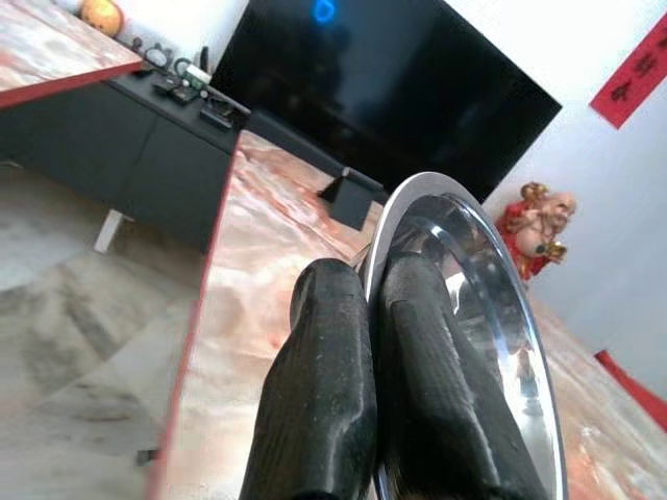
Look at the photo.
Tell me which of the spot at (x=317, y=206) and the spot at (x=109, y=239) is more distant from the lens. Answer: the spot at (x=109, y=239)
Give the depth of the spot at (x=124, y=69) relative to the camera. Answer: roughly 68.9 centimeters
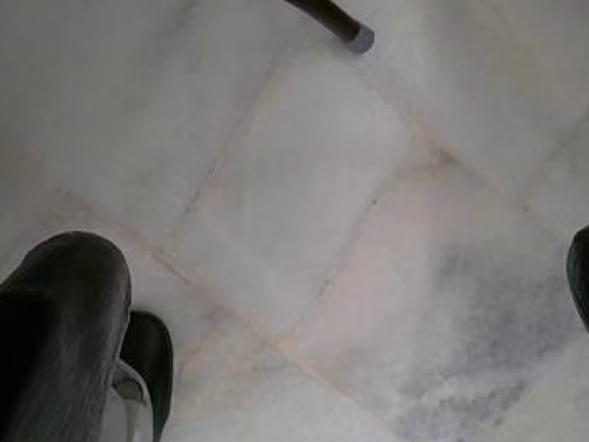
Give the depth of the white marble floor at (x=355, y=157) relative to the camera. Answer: roughly 65.8 centimeters
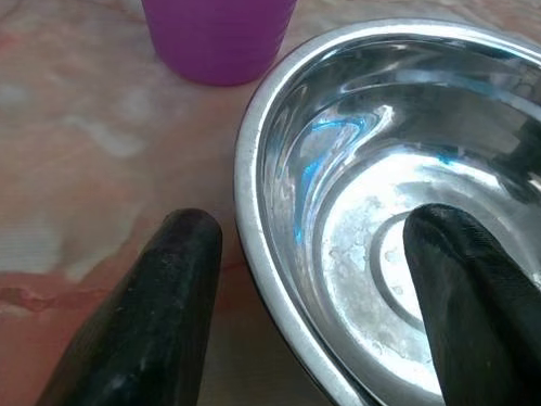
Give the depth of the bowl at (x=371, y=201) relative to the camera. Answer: roughly 15.8 centimeters
